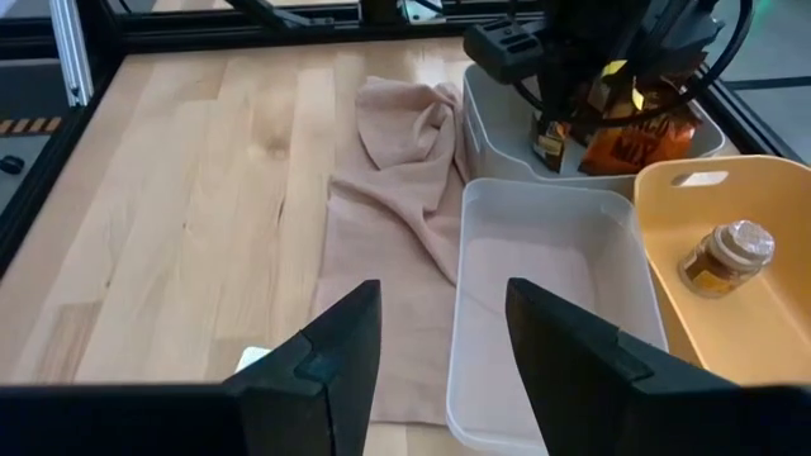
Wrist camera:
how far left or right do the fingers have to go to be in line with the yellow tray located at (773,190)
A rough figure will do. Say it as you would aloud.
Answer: eleven inches to the right
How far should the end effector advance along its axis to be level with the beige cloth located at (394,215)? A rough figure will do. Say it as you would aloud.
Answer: ten inches
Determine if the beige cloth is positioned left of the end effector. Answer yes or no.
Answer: yes
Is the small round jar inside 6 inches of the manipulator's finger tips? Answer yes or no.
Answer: no
